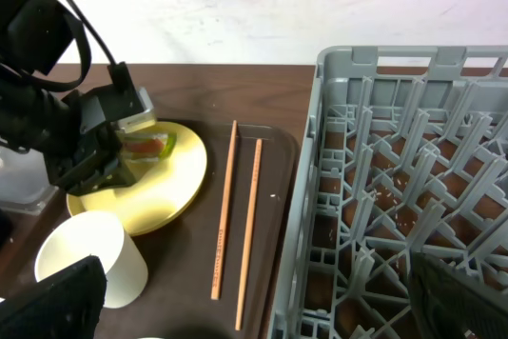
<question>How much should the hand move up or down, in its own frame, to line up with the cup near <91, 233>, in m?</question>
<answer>down: 0.103 m</answer>
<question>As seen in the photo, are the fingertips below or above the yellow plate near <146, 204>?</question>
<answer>below</answer>
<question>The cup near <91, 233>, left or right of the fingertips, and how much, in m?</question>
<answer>left: 0.149 m</answer>
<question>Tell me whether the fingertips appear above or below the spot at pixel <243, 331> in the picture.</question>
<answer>above</answer>
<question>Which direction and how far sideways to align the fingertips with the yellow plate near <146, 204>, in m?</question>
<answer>left: 0.133 m</answer>
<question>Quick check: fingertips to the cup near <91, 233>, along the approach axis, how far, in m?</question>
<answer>0.164 m</answer>
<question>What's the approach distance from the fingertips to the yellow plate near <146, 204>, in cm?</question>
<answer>26.1 cm</answer>
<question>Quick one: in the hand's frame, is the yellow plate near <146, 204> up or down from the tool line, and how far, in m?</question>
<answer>down: 0.129 m</answer>
